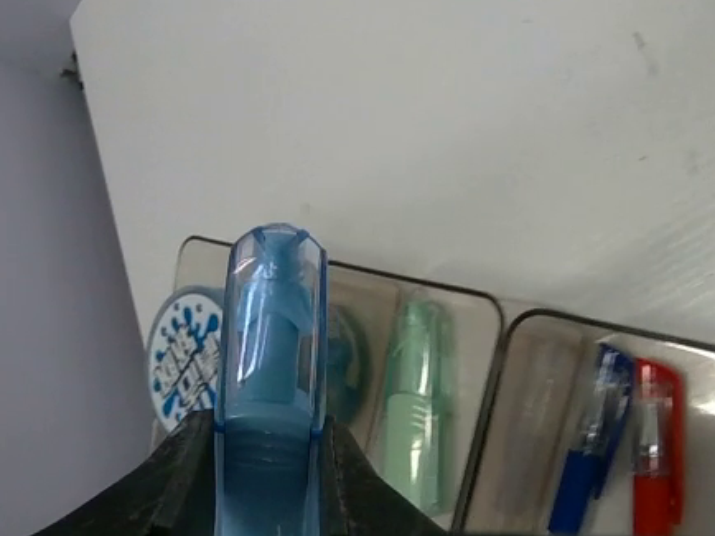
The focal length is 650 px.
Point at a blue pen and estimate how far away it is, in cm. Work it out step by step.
Position in the image: (272, 381)
Edges: (216, 406), (323, 411)
Apparent size = √((323 − 216)² + (411 − 406)²) = 107 px
Physical size ≈ 2.3 cm
Depth = focal length × physical size ÷ apparent size = 650 × 2.3 ÷ 107 = 14.0 cm
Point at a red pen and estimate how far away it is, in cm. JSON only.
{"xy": [661, 386], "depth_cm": 19.5}
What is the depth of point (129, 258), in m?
0.430
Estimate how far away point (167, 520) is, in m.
0.087
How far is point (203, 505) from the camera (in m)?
0.115
